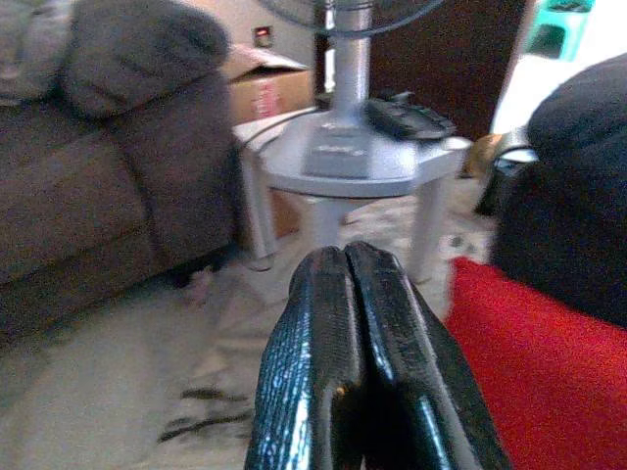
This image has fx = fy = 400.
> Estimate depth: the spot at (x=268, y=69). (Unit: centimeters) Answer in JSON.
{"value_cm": 85.2}
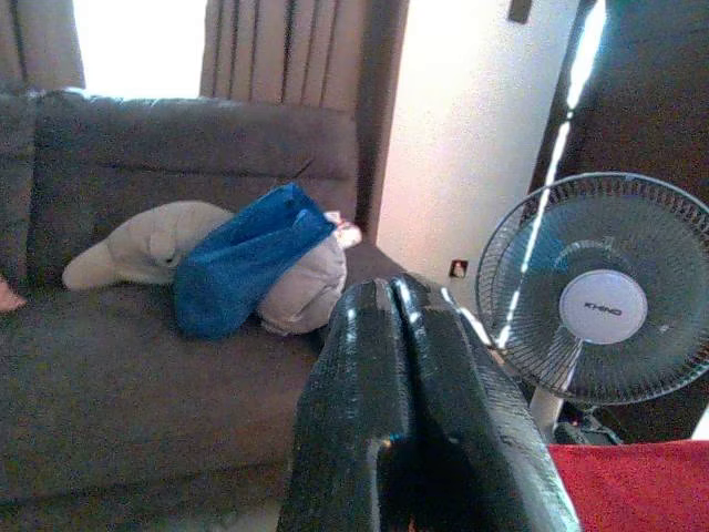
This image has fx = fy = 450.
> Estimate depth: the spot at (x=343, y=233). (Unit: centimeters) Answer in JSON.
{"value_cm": 119.5}
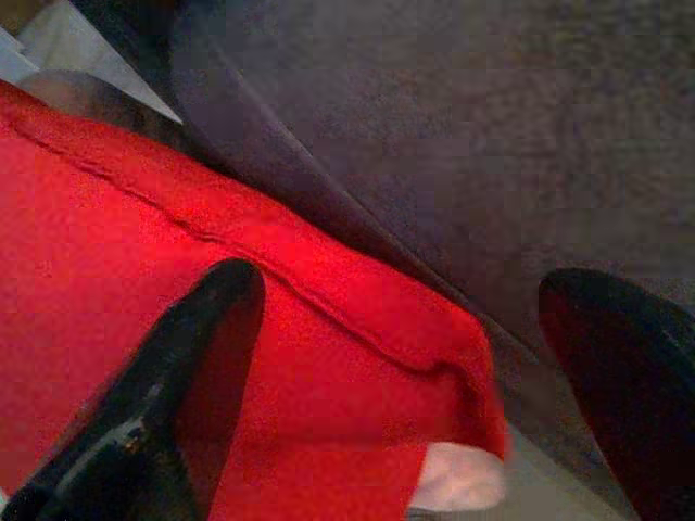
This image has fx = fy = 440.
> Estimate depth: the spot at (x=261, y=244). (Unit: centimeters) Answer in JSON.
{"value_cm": 11.9}
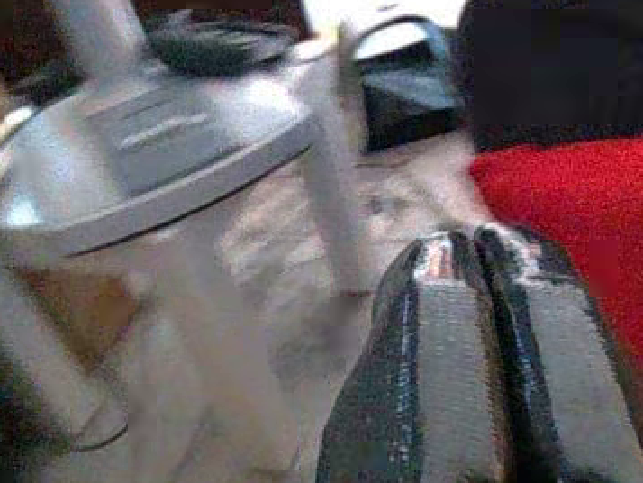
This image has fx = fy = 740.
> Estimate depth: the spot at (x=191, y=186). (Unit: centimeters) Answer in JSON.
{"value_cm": 56.3}
